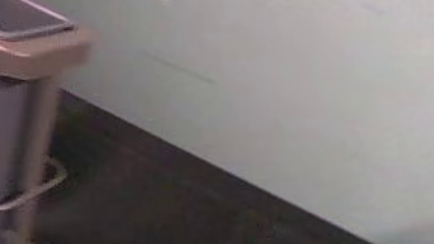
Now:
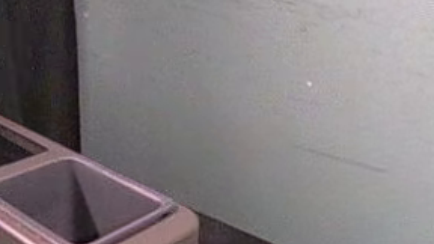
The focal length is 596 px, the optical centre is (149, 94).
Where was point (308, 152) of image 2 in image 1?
[153, 61]
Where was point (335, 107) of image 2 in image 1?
[183, 23]
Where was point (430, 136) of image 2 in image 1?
[256, 57]
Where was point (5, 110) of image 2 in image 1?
out of view
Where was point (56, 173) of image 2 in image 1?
out of view
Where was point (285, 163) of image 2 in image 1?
[131, 68]
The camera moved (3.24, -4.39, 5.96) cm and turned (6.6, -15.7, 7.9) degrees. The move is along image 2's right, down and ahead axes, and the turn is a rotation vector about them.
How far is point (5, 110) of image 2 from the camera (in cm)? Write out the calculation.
Match in image 1: out of view, so can't triangulate
Depth ≈ 102.3 cm
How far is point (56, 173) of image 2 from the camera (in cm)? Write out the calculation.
Match in image 1: out of view, so can't triangulate
Depth ≈ 26.2 cm
